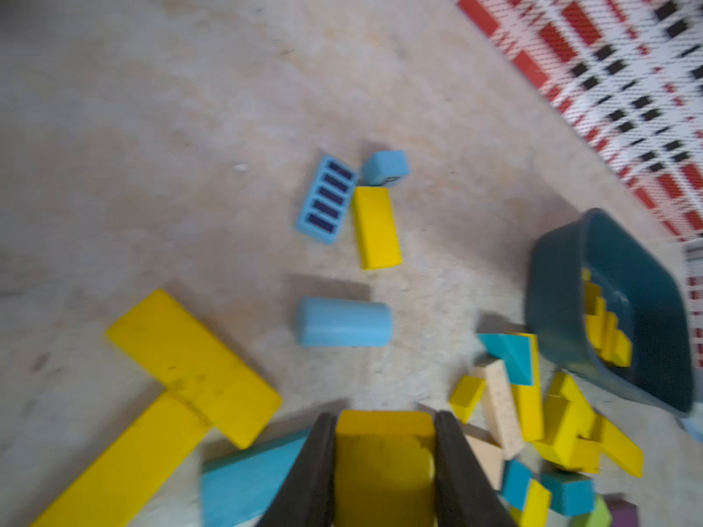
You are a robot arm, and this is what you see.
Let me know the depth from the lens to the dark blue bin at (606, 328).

Approximately 0.313 metres.

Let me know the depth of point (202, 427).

Approximately 0.166 metres.

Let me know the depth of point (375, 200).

Approximately 0.233 metres.

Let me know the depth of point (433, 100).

Approximately 0.305 metres.

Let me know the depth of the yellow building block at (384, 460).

Approximately 0.081 metres.

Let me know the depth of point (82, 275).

Approximately 0.169 metres.

